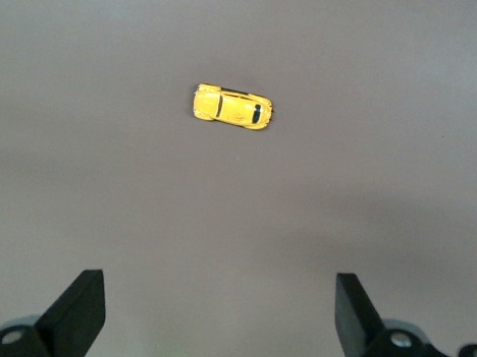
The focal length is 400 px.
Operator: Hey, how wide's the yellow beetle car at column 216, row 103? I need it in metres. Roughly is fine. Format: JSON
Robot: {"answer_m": 0.04}
